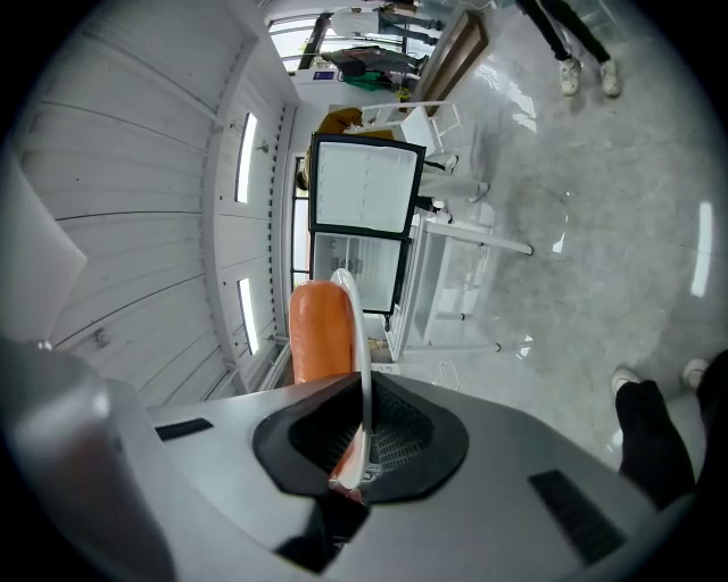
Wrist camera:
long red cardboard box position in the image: not in this picture
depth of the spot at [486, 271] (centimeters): 121.3
